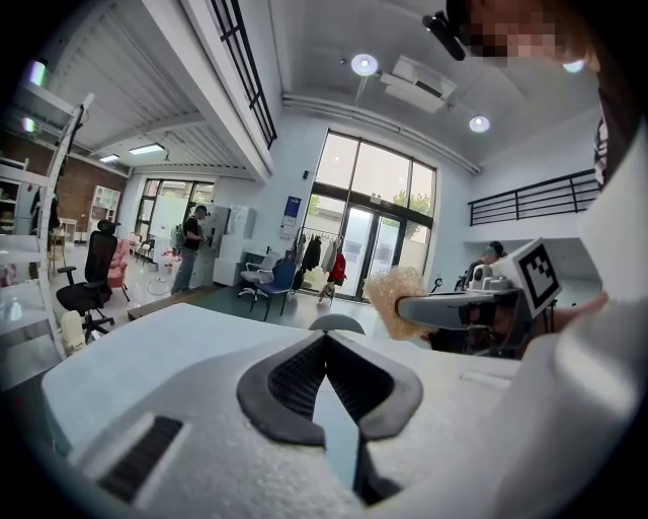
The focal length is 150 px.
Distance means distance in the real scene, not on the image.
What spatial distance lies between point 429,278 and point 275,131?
227.02 inches

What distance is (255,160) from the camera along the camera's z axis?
252.6cm

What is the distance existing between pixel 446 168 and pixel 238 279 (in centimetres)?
669.8

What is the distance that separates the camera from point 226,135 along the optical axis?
1.590 metres

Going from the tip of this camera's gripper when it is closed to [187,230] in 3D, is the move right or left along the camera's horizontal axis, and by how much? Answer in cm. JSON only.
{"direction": "left", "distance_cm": 237.3}

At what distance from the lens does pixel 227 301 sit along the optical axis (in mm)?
2207

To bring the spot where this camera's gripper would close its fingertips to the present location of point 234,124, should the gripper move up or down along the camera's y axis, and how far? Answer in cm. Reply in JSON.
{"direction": "up", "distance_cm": 185.9}

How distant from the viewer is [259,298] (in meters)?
2.540

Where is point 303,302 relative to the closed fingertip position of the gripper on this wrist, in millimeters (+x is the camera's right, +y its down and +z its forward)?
(-448, 917, 2944)

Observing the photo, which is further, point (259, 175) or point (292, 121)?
point (292, 121)

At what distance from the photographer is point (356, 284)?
12.587 ft

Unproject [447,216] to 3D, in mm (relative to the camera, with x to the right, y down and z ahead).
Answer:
(3645, -1167, 3770)

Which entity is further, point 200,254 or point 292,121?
point 292,121

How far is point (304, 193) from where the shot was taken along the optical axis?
3.430m

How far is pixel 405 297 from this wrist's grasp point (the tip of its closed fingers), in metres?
0.099

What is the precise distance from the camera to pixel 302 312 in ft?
8.478

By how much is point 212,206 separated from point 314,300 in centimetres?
307.8

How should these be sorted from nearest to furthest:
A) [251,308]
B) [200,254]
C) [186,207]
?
[251,308] < [200,254] < [186,207]

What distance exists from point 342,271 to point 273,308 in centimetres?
162.8

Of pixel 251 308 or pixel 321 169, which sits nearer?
pixel 251 308

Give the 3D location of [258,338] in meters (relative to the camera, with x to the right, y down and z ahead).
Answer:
(-0.239, 0.300, 0.490)

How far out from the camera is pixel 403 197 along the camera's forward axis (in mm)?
3975

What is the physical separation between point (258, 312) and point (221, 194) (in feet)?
10.128

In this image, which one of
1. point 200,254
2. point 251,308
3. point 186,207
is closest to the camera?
point 251,308

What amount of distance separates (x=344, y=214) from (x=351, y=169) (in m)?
1.301

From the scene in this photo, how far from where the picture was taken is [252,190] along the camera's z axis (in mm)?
3314

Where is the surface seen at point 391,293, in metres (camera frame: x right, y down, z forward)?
(0.078, 0.044, 0.168)
